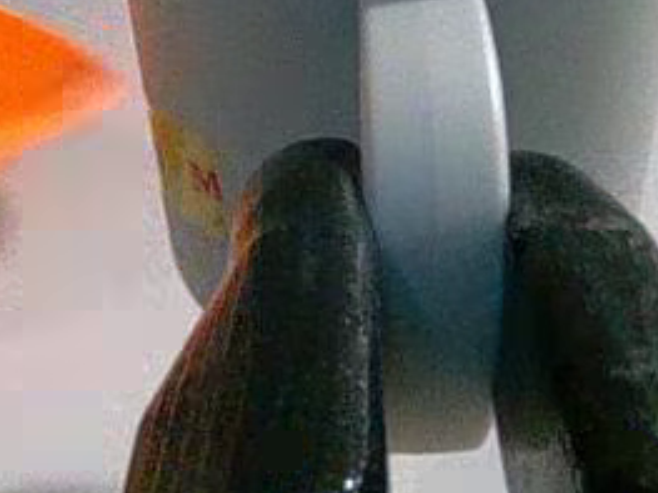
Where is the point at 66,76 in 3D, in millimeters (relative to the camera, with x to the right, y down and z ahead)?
(-88, -57, 336)

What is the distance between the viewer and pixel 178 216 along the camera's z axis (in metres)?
0.155

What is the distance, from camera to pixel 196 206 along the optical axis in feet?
0.484

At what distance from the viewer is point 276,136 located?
0.407ft

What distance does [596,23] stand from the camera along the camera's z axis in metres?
0.113

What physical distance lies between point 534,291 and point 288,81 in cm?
5.0

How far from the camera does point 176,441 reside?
0.066 metres

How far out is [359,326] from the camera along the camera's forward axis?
2.73 inches

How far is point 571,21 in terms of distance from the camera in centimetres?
11.0

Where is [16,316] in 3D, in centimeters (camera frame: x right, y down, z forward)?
(-8.5, 1.8, 27.9)

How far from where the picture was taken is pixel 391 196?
82 millimetres

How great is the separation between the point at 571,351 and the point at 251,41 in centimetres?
6.1

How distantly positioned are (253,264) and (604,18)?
60mm

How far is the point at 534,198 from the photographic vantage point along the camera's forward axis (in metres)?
0.083

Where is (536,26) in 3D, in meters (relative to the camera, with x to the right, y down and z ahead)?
(0.022, -0.024, 0.107)
